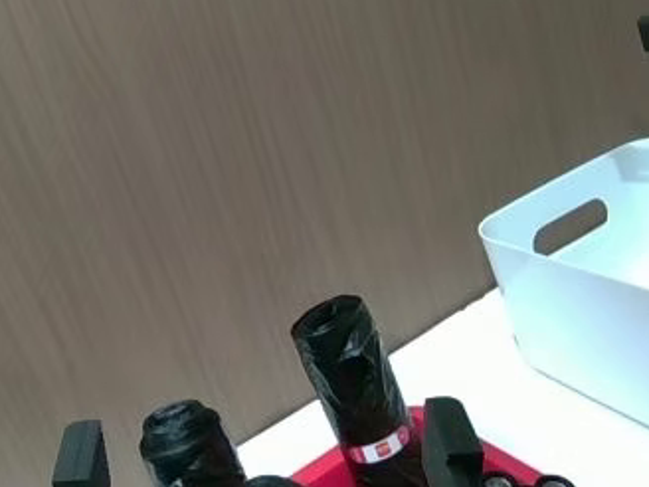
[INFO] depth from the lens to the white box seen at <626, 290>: 0.471 m
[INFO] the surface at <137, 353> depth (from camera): 0.561 m
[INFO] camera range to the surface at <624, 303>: 0.480 m
